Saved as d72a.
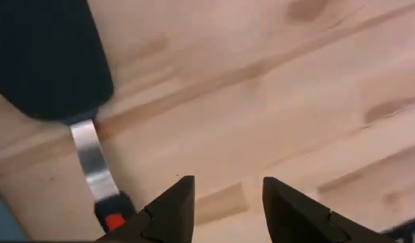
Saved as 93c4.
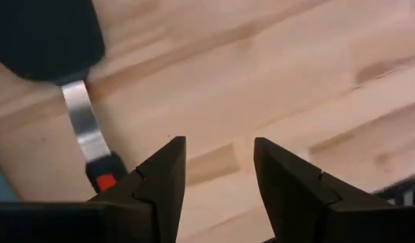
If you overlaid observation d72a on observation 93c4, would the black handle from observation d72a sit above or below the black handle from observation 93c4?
below
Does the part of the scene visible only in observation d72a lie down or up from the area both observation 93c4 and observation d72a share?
up
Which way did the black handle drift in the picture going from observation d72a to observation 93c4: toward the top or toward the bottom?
toward the top
